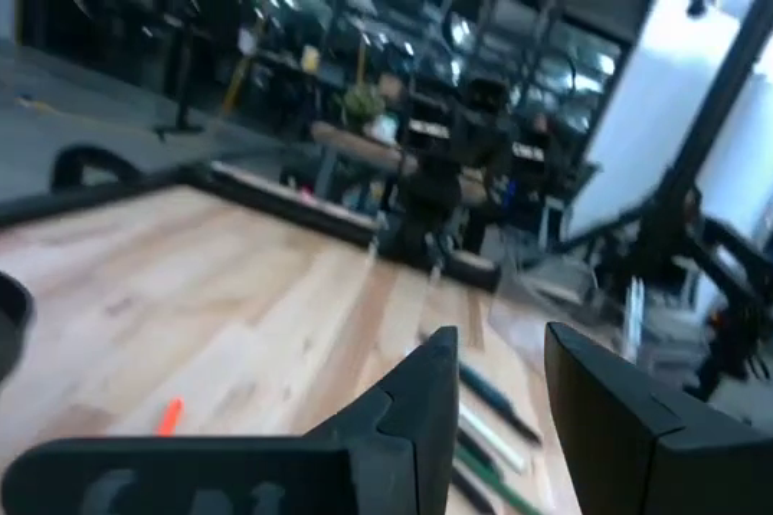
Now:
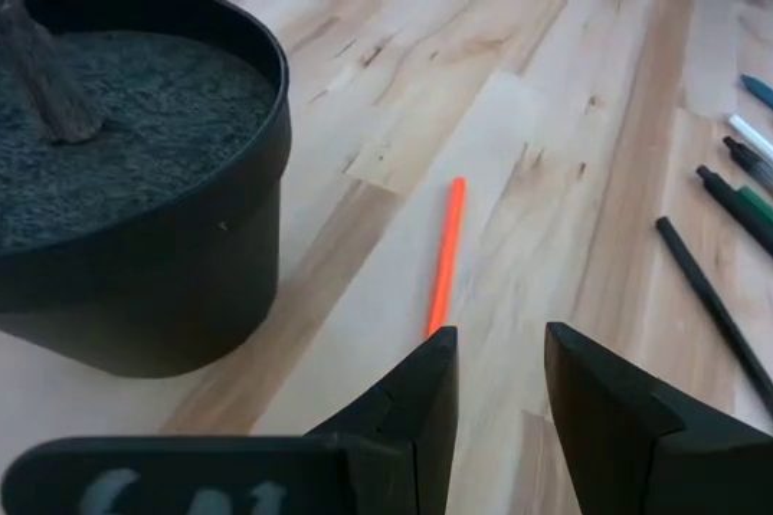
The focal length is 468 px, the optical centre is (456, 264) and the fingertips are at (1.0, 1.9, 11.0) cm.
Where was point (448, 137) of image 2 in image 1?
[176, 369]
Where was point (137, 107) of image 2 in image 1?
out of view
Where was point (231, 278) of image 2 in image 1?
out of view
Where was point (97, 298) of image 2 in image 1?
out of view
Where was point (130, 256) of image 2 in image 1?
out of view
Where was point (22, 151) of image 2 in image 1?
out of view
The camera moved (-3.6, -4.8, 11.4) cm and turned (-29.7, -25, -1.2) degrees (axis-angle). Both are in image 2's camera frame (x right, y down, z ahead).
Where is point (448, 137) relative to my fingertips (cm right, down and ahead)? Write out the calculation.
Same point in image 1: (176, 369)
Lens distortion: small
With the camera's turn undone = (176, 369) rotated by (29.7, 25, 1.2) degrees = (408, 116)
Shift in x = 408 − 448 = -40 px
Pixels from centre = 408 − 456 = -48 px
Depth = (focal length × move right − pixels from centre × move ahead) ÷ shift = (468 × (-3.6) − (-48) × 11.4) ÷ (-40) = (-1684.8 − (-547.2)) ÷ (-40) = -1137.6 ÷ (-40) = 28.4 cm
Right of the camera = (x − centre x) × depth ÷ focal length = (448 − 456) × 28.4 ÷ 468 = -0.5 cm
Down from the camera = (y − centre y) × depth ÷ focal length = (137 − 264) × 28.4 ÷ 468 = -7.7 cm
From the fingertips = (right, down, depth) − fingertips = (-0.5, -7.7, 28.4) − (1.0, 1.9, 11.0) = (-1.5, -9.6, 17.4) cm
Between the fingers? no
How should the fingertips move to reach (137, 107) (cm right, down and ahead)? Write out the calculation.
Same point in image 1: out of view, so can't triangulate
Depth by eye ≈ 14.1 cm
Right of the camera = (x − centre x) × depth ÷ focal length = (137 − 456) × 14.1 ÷ 468 = -9.6 cm
Down from the camera = (y − centre y) × depth ÷ focal length = (107 − 264) × 14.1 ÷ 468 = -4.7 cm
From the fingertips = (right, down, depth) − fingertips = (-9.6, -4.7, 14.1) − (1.0, 1.9, 11.0) = (-10.6, -6.6, 3.1) cm
Between the fingers? no
